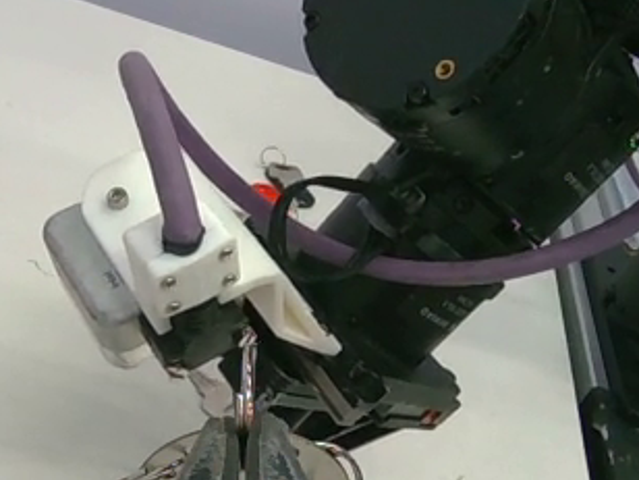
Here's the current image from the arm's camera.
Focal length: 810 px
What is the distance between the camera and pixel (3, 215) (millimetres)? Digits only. 447
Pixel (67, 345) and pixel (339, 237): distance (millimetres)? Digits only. 185
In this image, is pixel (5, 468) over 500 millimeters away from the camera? no
